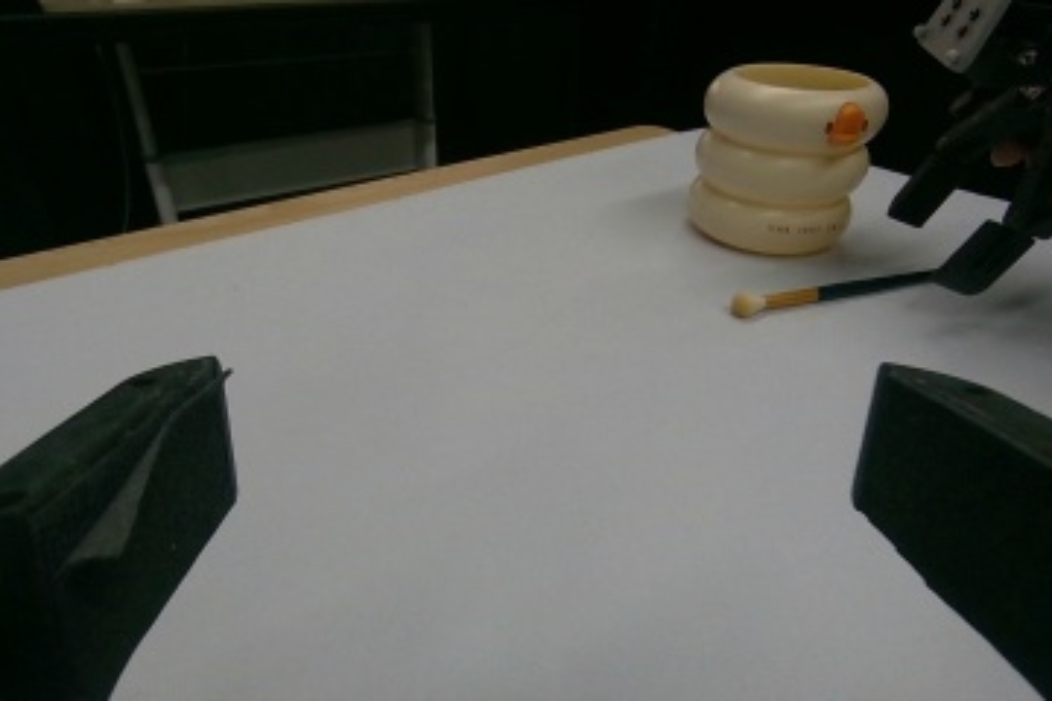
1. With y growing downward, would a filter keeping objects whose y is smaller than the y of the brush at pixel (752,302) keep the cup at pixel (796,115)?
yes
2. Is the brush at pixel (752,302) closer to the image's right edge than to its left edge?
yes
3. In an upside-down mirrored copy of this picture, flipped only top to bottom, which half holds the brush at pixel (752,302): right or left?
right
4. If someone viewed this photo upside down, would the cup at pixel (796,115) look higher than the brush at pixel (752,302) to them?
no
